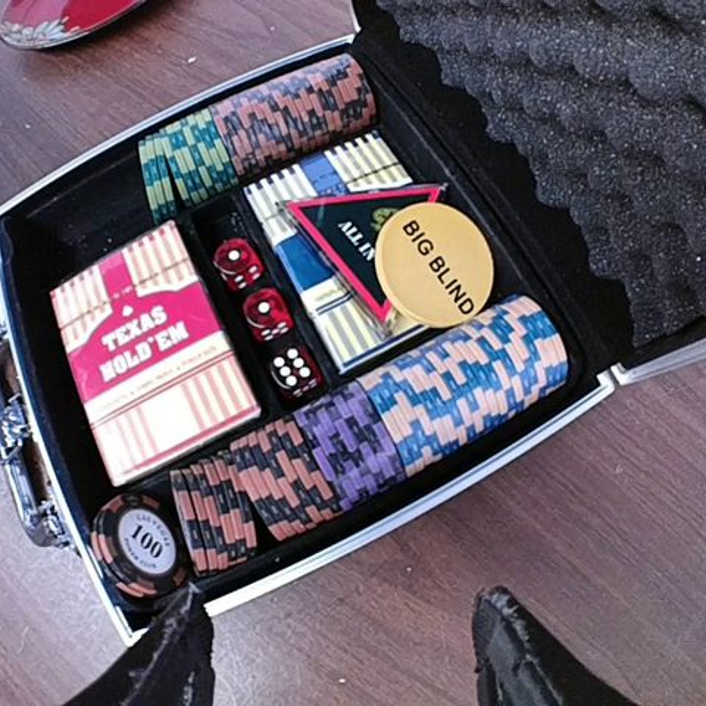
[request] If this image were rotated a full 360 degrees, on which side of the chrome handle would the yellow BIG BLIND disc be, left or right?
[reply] Right
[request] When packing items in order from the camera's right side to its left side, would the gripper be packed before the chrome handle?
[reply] Yes
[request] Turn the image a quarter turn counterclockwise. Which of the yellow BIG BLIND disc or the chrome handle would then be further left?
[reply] The yellow BIG BLIND disc
